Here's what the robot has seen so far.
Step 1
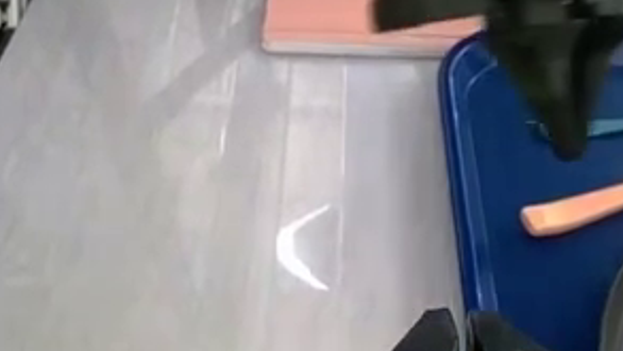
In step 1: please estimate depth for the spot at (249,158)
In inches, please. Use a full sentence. The camera sees the spot at (249,158) at a depth of 18 inches.
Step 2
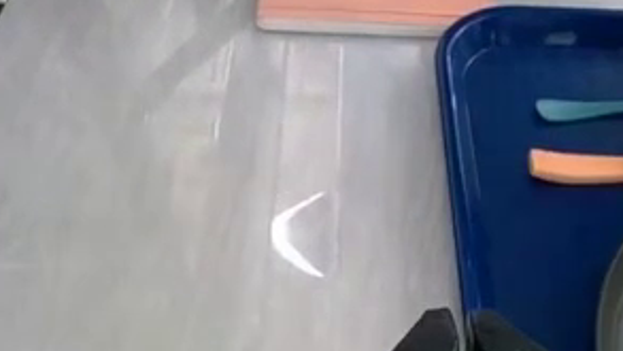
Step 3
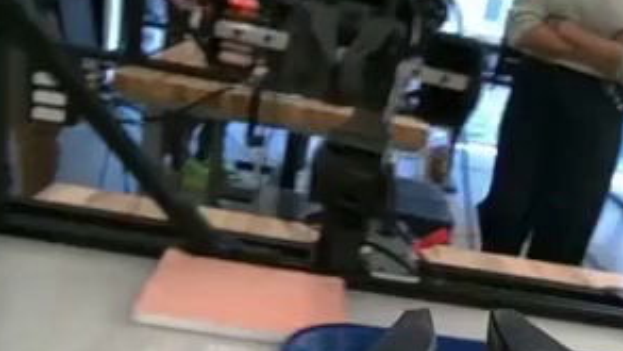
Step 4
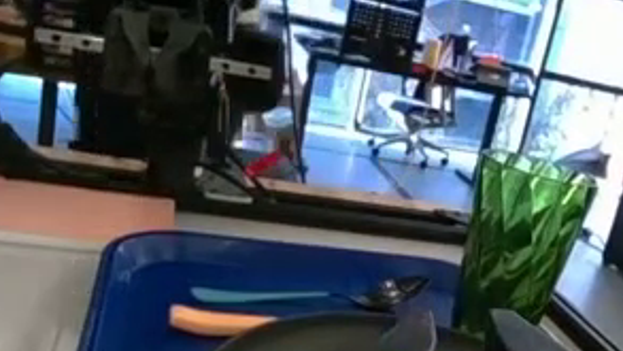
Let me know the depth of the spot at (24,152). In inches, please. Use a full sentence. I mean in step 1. The camera is separated from the spot at (24,152) by 19 inches.
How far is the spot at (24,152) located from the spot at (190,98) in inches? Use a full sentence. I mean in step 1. The spot at (24,152) and the spot at (190,98) sit about 4 inches from each other.
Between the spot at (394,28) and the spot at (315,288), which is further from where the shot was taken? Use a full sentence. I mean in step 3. Of the spot at (315,288) and the spot at (394,28), the more remote from the camera is the spot at (315,288).
